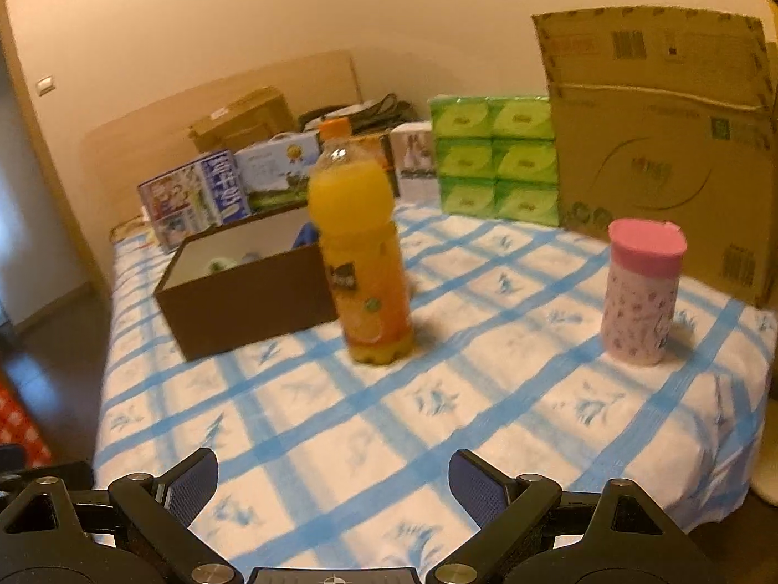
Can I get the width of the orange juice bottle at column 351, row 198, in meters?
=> 0.08
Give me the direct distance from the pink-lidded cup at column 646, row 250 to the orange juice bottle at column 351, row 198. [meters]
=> 0.29
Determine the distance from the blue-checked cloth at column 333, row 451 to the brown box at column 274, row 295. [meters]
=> 0.24
